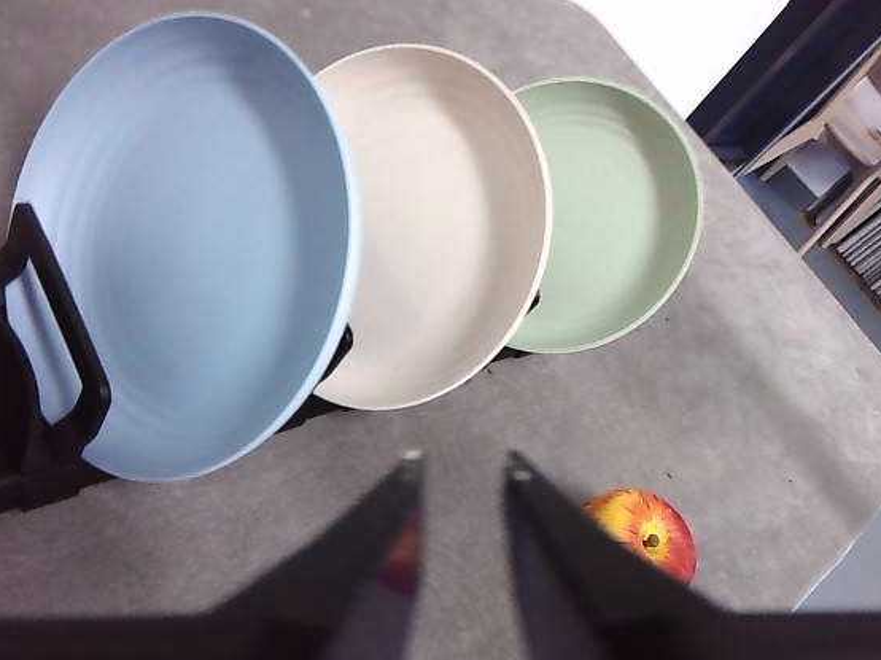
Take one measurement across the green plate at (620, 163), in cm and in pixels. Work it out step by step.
Physical span ~ 18.9 cm
Edge pixels: (604, 342), (610, 85)
Span in pixels = sqrt((610 - 604)**2 + (342 - 85)**2) = 257 px
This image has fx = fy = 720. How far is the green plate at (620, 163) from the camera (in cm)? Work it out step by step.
Depth = focal length * physical span / span in pixels = 720 * 18.9 / 257 = 52.9 cm
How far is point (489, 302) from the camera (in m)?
0.376
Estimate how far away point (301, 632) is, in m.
0.090
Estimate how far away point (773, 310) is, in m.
0.845
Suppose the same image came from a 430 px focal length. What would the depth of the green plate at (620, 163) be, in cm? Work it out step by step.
Depth = focal length * physical span / span in pixels = 430 * 18.9 / 257 = 31.6 cm
